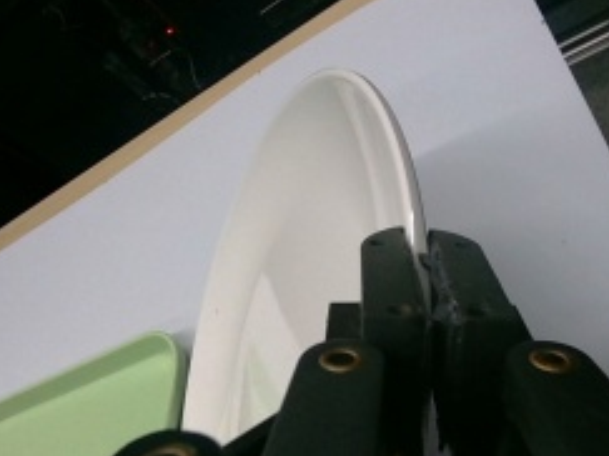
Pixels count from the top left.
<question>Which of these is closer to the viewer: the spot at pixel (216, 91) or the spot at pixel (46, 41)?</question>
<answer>spot at pixel (216, 91)</answer>
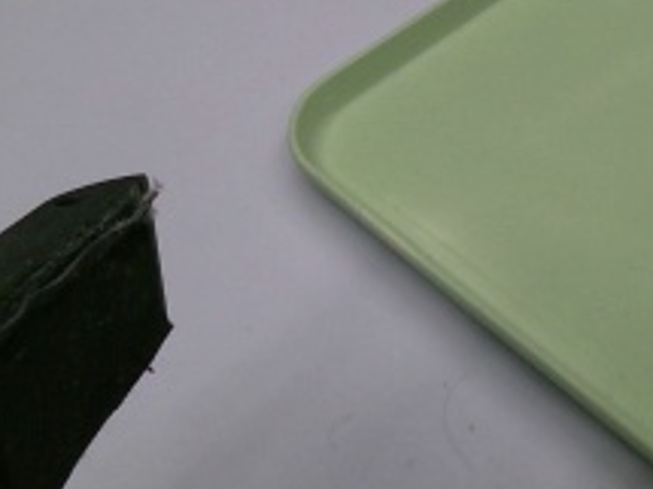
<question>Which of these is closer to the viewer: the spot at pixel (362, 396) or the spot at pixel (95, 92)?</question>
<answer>spot at pixel (362, 396)</answer>
